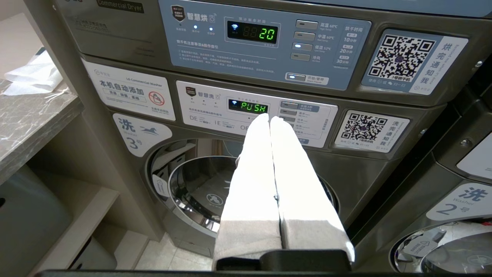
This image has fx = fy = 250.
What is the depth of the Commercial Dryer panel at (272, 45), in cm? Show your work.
Real size ~ 27.4 cm
Edges: (166, 34), (359, 55)
Size in pixels = sqrt((359 - 166)**2 + (55 - 34)**2) = 194 px
Distance from the camera = focal length * real size / size in pixels = 250 * 27.4 / 194 = 35.3 cm
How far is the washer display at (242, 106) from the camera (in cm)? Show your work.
Real size ~ 6.9 cm
Edges: (228, 104), (267, 110)
Size in pixels = sqrt((267 - 228)**2 + (110 - 104)**2) = 39 px
Distance from the camera = focal length * real size / size in pixels = 250 * 6.9 / 39 = 44.2 cm
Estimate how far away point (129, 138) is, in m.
0.598
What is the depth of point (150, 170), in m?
0.702
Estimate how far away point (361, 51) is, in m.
0.334
